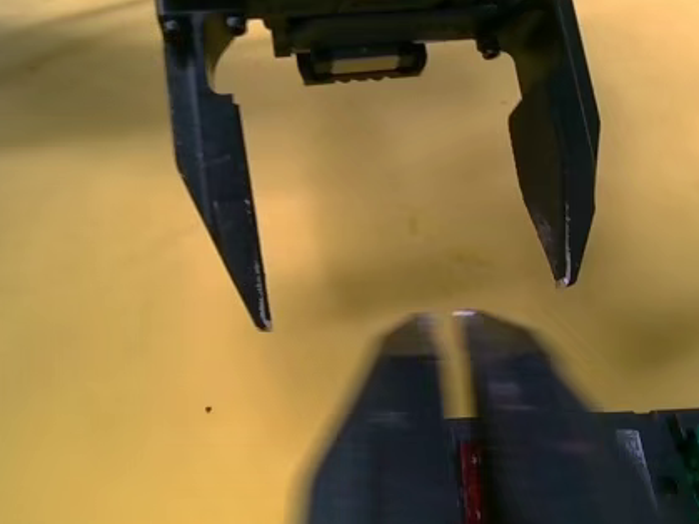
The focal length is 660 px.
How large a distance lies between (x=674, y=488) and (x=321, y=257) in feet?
0.386

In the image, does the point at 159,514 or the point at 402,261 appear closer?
the point at 159,514

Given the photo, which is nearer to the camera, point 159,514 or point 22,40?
point 159,514

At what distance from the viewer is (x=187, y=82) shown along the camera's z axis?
15.4cm

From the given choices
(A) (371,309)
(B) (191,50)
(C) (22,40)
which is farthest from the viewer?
(C) (22,40)

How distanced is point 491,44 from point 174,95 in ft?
0.281

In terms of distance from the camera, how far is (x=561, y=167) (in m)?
0.157

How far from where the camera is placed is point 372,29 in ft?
0.544

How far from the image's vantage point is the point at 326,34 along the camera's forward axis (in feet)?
0.540

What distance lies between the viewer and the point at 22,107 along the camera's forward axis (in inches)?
10.19

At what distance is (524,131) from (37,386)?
0.150 metres

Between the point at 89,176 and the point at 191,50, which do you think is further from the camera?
the point at 89,176

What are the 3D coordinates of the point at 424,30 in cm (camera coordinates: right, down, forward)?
(2.0, -6.0, 16.9)

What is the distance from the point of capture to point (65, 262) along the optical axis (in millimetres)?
210

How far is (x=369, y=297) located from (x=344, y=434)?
0.124m

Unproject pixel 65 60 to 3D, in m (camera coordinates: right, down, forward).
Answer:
(-0.117, -0.083, 0.277)

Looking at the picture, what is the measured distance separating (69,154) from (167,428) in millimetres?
120

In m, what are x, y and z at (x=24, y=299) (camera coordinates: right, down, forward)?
(-0.098, 0.011, 0.202)

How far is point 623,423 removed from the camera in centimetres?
14.2

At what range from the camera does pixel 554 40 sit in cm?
16.0

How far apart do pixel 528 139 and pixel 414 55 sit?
3.8 cm

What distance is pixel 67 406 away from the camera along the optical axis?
0.585ft

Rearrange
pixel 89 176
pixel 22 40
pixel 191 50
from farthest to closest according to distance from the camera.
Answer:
pixel 22 40
pixel 89 176
pixel 191 50
